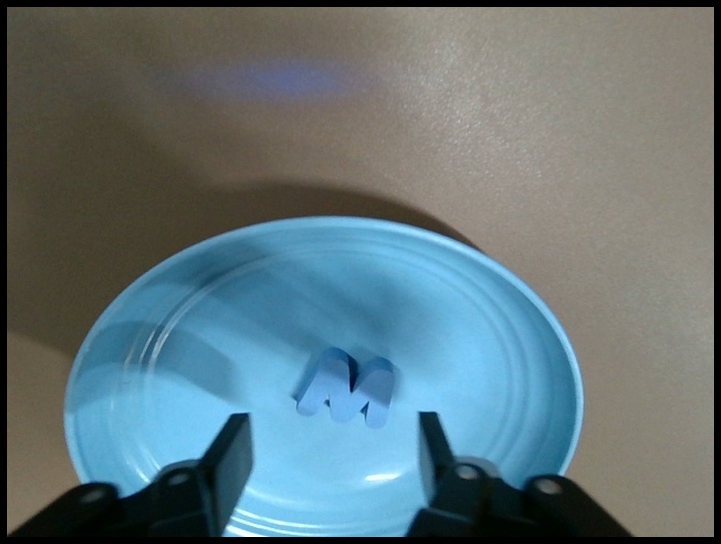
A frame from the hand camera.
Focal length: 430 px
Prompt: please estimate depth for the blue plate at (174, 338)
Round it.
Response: approx. 0.16m

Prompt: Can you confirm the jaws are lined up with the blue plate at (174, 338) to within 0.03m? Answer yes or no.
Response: no

